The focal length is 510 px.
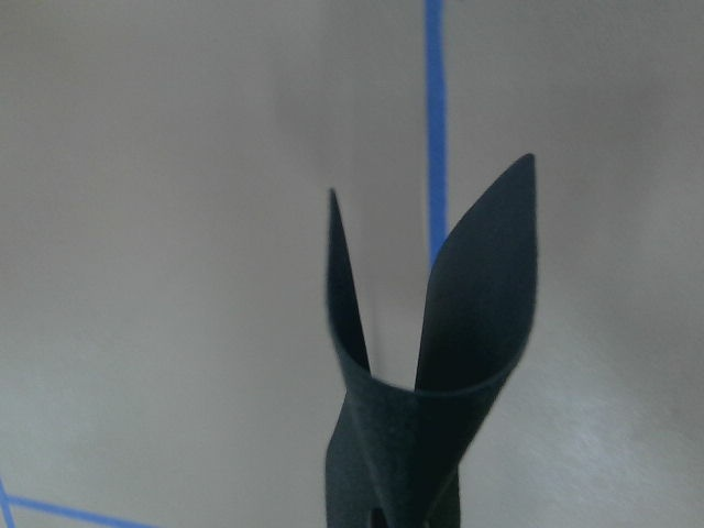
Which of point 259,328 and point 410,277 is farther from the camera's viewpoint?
point 259,328

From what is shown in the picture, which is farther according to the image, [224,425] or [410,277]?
[224,425]

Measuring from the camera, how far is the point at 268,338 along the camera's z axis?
1.057 feet

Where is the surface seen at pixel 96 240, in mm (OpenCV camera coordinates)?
(-171, -15, 339)

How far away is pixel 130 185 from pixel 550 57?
250mm

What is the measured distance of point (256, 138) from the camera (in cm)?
28.5

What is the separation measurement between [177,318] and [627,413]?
275 millimetres

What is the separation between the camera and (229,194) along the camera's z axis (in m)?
0.300

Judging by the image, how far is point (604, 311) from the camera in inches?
10.14

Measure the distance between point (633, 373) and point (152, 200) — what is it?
0.958 ft

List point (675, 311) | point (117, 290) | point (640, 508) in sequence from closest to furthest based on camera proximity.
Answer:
point (675, 311) < point (640, 508) < point (117, 290)

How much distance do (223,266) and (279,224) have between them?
49 millimetres

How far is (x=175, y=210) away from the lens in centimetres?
31.4

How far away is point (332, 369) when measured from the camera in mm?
315

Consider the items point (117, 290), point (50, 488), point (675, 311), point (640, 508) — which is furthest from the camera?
point (50, 488)

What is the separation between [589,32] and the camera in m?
0.224

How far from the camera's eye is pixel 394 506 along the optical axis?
0.104 metres

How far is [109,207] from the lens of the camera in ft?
1.077

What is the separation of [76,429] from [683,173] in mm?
441

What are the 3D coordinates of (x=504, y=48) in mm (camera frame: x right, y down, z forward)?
(71, -99, 236)

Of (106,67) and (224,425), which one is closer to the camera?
(106,67)

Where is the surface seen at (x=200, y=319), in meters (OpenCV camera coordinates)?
(-0.099, 0.038, 0.333)

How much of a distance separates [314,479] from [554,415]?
0.164 meters
